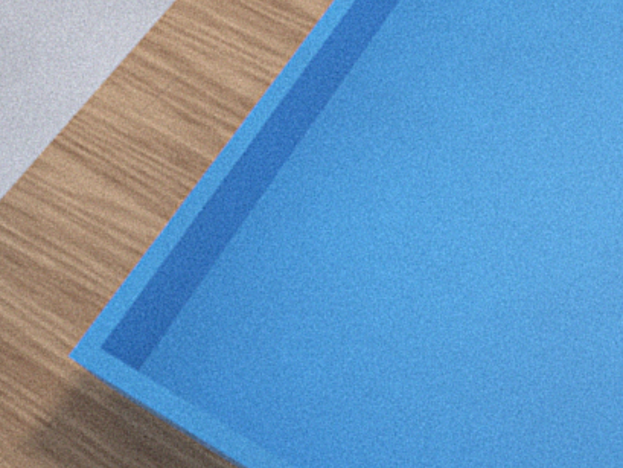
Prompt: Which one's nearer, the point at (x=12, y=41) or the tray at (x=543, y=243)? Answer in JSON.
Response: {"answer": "tray at (x=543, y=243)"}

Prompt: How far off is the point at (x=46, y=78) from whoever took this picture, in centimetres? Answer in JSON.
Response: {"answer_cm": 24.3}

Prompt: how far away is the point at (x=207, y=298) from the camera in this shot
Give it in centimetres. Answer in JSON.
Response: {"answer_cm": 20.5}

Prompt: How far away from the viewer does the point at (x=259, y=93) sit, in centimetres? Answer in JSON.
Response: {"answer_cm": 23.4}

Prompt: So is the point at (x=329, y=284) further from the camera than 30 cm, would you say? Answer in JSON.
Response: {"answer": false}

